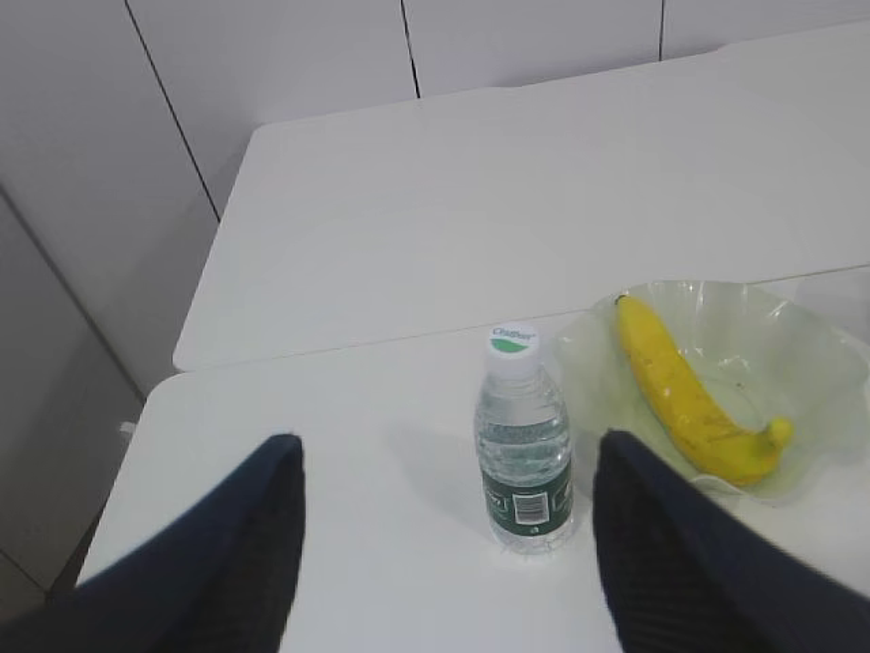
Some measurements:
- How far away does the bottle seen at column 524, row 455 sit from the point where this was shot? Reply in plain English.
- Its depth is about 38.9cm.
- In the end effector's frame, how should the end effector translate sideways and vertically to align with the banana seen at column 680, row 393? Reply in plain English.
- The gripper should go 17.7cm right and 16.8cm down.
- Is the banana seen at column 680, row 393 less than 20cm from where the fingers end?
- nope
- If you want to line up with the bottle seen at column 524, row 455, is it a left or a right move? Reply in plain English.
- Confirmed: right.
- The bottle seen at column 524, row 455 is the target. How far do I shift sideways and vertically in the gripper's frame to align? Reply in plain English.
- It's 4.8cm right and 14.9cm down in the gripper's frame.
